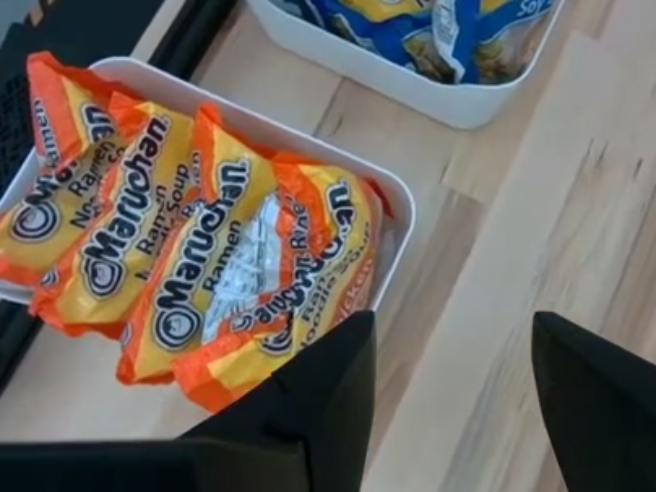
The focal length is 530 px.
- Can you estimate how far point column 124, row 359 is from point column 90, row 159?
A. 194 mm
B. 106 mm
- B. 106 mm
- Which of point column 124, row 359 and point column 614, row 211 is at the front, depth-wise?
A. point column 124, row 359
B. point column 614, row 211
- A. point column 124, row 359
- Distance of point column 90, row 159 from the lens?
A. 1283 mm
B. 2710 mm
C. 608 mm
D. 288 mm
- D. 288 mm
- How far does point column 552, row 286 sit from point column 397, row 479?
A. 96 mm
B. 159 mm
C. 429 mm
D. 261 mm
- B. 159 mm
- Depth to point column 182, row 401, please.
A. 1074 mm
B. 610 mm
C. 346 mm
D. 1893 mm
- C. 346 mm
- Please tell me the depth of point column 552, row 286 as seen from the camera.
A. 107 mm
B. 60 mm
C. 331 mm
D. 188 mm
- C. 331 mm
